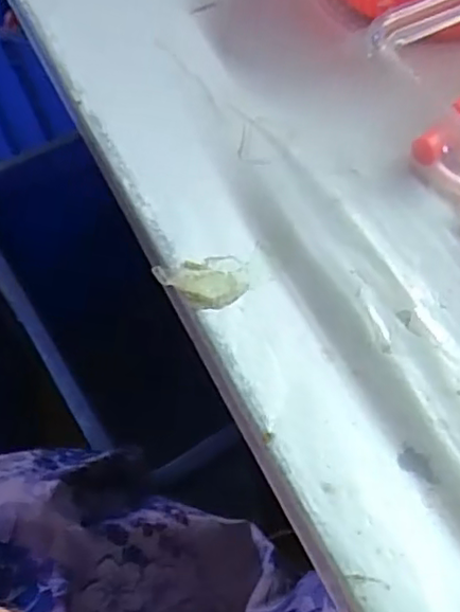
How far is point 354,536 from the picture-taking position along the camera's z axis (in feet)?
0.54

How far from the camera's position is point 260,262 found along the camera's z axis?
0.22 meters

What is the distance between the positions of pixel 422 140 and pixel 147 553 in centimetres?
31.6

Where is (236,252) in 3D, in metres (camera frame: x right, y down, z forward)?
(0.003, -0.017, 0.223)

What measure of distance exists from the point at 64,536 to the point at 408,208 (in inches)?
11.57

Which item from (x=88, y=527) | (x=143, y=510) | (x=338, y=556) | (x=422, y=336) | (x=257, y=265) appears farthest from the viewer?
(x=143, y=510)

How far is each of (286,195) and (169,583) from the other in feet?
0.95

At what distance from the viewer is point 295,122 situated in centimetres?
25.3

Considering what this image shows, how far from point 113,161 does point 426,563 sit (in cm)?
17.9

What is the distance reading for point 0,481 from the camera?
0.43 metres

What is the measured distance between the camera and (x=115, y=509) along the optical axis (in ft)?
1.49

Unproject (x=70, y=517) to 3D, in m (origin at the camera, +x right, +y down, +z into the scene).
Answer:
(-0.097, 0.130, 0.418)

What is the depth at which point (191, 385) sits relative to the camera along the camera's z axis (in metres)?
0.79

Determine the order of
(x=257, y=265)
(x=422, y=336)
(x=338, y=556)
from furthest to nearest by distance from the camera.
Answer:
(x=257, y=265) → (x=422, y=336) → (x=338, y=556)

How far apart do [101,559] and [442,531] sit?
0.29 m

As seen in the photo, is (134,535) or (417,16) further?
(134,535)

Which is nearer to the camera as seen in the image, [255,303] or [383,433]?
[383,433]

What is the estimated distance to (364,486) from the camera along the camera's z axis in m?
0.17

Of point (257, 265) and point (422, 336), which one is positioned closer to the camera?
point (422, 336)

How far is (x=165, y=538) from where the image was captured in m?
0.44

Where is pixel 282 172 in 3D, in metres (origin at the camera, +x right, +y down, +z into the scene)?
(0.019, -0.048, 0.244)

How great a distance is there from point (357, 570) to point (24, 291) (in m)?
0.66

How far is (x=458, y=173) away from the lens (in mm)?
220
